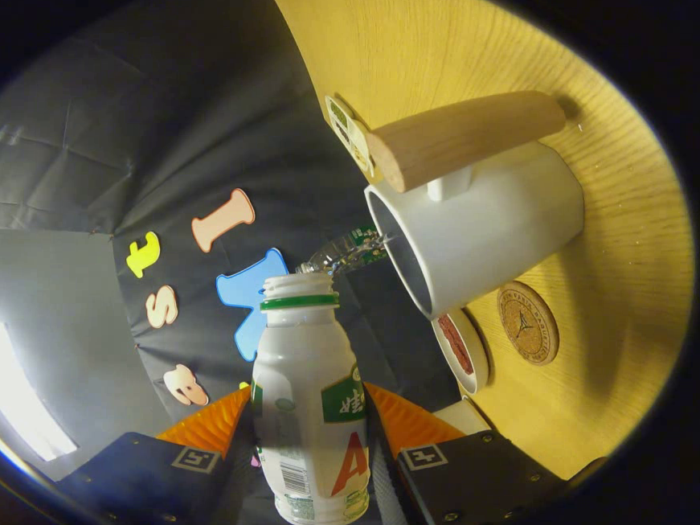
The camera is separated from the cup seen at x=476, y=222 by 0.093 m.
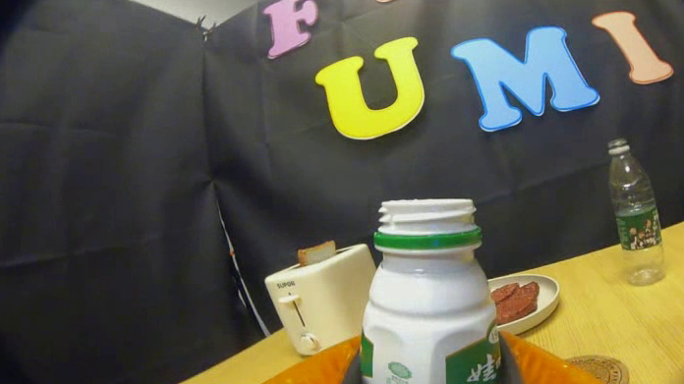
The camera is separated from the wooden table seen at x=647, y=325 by 0.175 m.
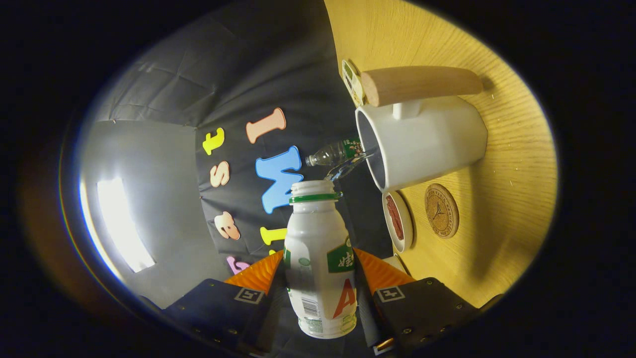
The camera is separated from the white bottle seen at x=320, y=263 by 0.093 m.
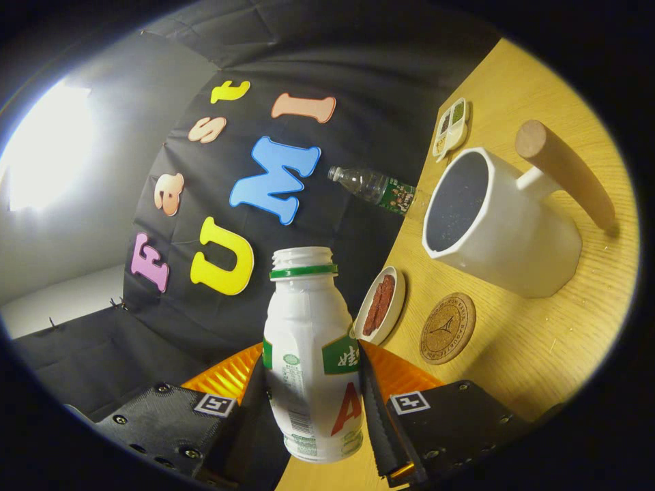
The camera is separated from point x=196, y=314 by 0.837 m.
